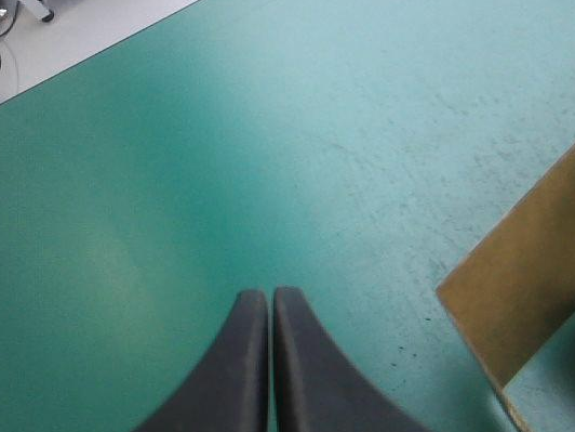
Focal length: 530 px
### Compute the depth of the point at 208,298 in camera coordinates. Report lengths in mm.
440

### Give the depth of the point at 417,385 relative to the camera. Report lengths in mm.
385

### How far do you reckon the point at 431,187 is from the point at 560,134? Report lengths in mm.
110

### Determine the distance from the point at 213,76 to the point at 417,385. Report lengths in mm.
337

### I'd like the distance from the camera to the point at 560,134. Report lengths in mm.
439

